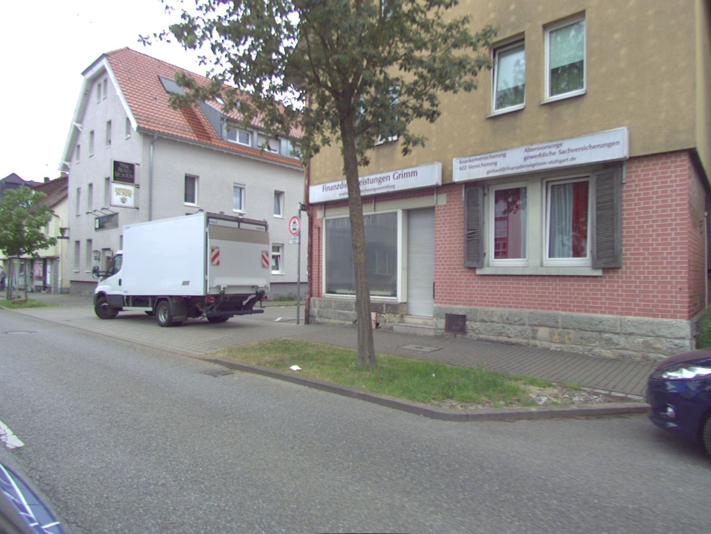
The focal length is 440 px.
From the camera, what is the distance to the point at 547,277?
8.43 metres

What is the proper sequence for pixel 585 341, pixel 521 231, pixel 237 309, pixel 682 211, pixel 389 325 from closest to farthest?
1. pixel 682 211
2. pixel 585 341
3. pixel 521 231
4. pixel 389 325
5. pixel 237 309

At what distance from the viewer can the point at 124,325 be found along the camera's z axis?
13.6 metres

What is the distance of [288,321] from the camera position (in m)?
16.2

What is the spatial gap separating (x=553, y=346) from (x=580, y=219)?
244cm

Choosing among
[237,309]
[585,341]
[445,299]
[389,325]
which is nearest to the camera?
[585,341]

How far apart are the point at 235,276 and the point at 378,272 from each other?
3919 mm

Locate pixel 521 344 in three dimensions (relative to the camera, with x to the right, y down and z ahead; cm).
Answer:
(329, 149, 871)

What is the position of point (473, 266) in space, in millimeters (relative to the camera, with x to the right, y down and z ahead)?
(2512, -18, 9397)

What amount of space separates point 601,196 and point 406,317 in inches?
196

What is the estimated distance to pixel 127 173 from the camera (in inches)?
823

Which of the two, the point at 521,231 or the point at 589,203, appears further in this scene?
the point at 521,231

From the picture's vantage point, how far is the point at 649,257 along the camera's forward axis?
7263 millimetres

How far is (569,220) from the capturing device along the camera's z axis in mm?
8584

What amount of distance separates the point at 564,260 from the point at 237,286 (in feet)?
26.5

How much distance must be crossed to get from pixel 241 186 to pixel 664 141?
21.5 meters

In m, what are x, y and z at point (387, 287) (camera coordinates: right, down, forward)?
(0.83, 0.51, 11.26)

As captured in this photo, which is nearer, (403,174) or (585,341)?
(585,341)

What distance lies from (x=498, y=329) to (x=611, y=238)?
2707mm

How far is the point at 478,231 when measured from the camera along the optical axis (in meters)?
9.29

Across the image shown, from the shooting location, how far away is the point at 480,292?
30.8ft

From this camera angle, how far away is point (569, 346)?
8.07 metres
